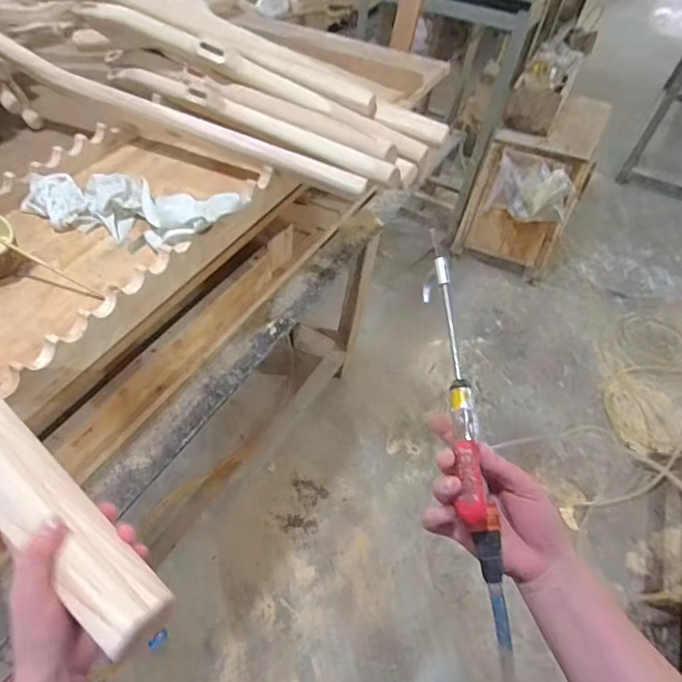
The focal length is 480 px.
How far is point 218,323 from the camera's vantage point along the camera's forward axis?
85.8 cm

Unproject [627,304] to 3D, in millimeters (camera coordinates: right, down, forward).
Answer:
(1176, -135, 2203)

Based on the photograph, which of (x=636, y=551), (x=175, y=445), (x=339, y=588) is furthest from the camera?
(x=636, y=551)

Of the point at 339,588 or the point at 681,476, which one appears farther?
the point at 681,476

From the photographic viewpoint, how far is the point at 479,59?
81.97 inches

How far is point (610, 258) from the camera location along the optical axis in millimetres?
2414

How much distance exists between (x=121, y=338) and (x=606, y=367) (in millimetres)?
1860

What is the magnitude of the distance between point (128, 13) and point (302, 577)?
1351 millimetres

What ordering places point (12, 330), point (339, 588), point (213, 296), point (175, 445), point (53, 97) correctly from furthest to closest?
point (339, 588), point (53, 97), point (213, 296), point (175, 445), point (12, 330)

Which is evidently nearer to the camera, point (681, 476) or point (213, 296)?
point (213, 296)

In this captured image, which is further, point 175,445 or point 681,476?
point 681,476

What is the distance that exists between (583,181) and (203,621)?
2.12 metres

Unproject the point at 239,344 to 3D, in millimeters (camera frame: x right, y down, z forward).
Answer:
(-191, 11, 873)

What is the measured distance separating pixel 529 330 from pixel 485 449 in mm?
1738

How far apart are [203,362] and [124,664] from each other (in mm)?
865

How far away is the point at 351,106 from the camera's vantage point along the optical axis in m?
0.81

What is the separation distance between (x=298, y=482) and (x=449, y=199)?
5.177 ft

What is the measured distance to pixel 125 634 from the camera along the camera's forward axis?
0.935ft

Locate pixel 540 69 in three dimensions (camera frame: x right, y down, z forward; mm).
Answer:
(643, -885, 1787)

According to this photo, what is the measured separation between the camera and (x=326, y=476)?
1.51 metres

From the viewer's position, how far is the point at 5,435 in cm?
37.3

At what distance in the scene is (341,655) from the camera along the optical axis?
1.19 metres

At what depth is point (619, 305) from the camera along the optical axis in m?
2.19
